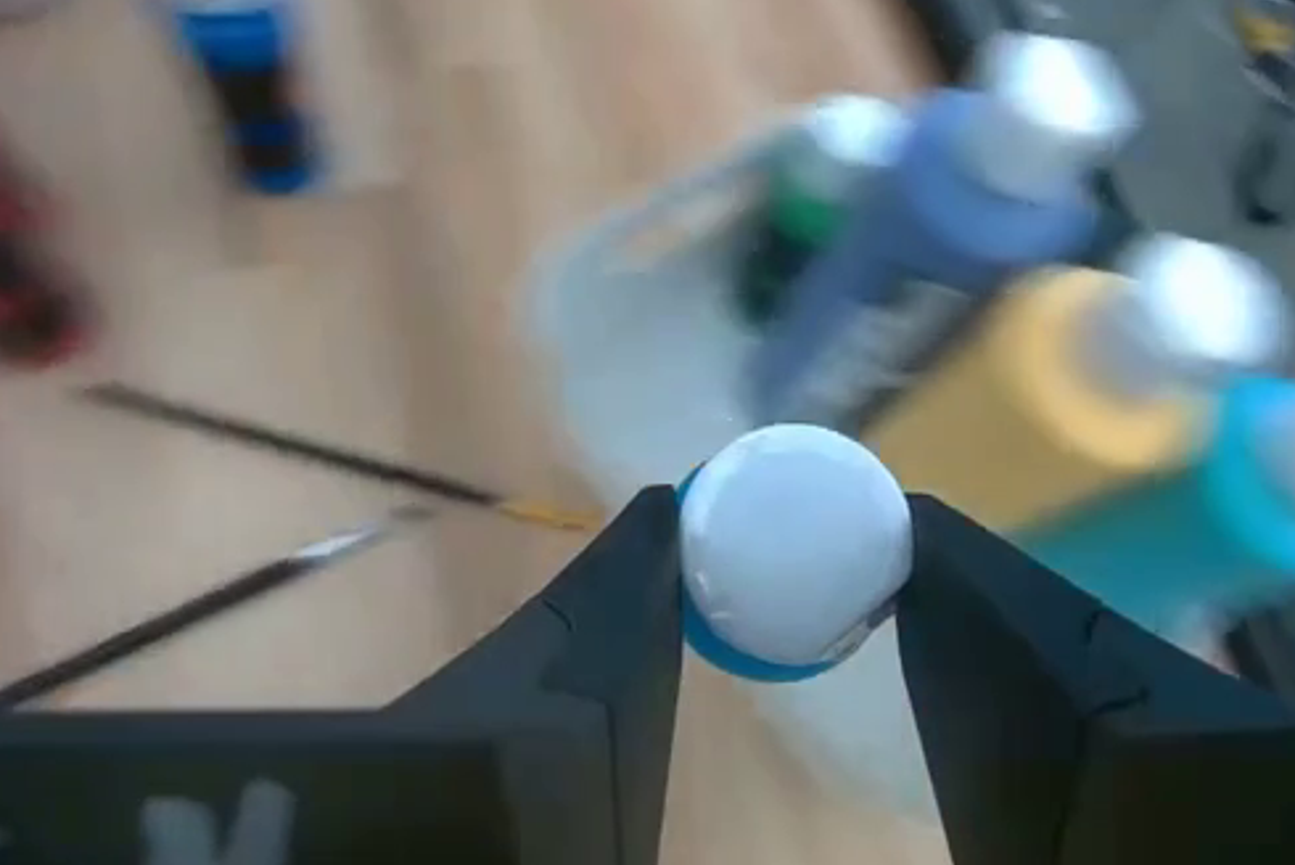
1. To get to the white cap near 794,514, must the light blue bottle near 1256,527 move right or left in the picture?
Left
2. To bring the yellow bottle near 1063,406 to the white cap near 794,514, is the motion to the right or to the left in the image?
Left
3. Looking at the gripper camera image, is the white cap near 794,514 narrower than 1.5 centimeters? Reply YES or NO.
NO
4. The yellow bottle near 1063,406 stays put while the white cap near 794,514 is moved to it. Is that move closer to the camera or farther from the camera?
Farther
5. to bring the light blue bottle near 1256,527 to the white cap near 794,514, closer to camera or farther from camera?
Closer
